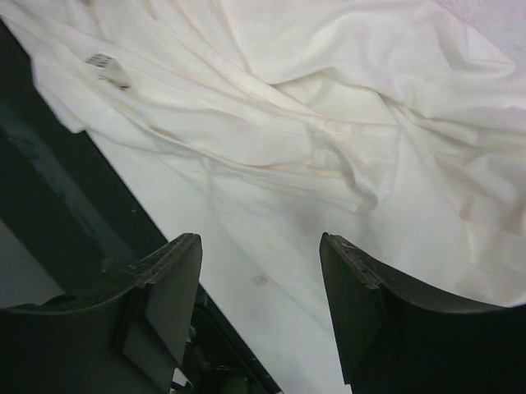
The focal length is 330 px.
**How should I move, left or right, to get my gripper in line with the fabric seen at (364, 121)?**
The answer is right.

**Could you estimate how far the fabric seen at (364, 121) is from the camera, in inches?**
Around 9.7 in.

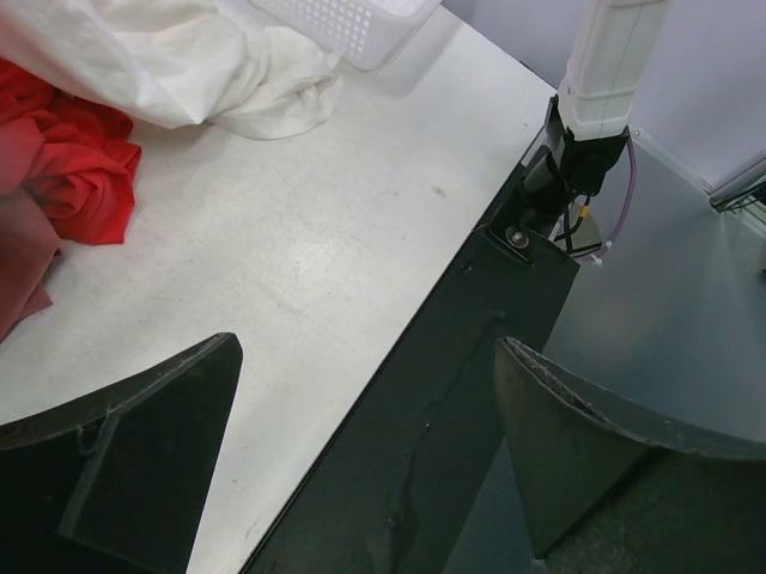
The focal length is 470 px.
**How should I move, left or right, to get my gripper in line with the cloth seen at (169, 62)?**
The answer is left.

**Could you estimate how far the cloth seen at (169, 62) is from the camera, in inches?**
Around 17.1 in.

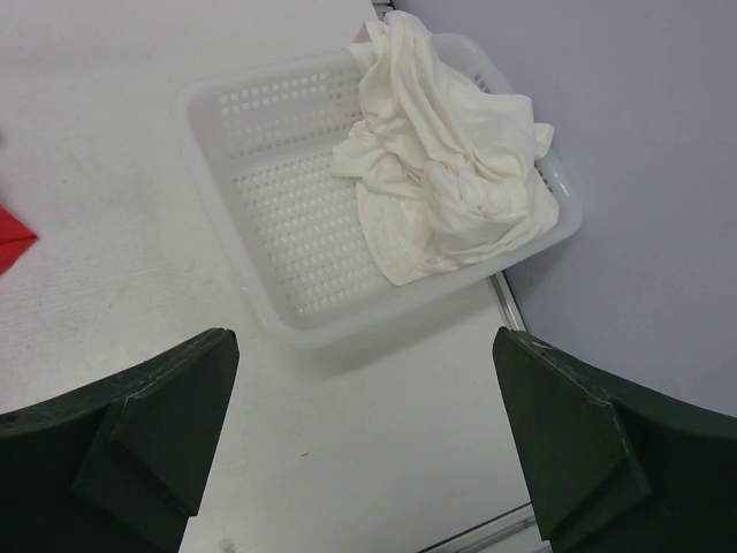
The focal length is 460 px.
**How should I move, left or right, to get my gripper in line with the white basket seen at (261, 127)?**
The answer is left.

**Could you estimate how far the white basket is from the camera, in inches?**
Around 18.5 in.

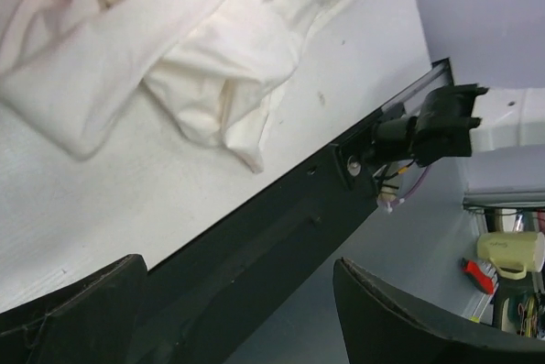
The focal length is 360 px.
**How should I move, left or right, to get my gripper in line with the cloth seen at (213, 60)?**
The answer is left.

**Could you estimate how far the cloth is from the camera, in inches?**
Around 11.4 in.

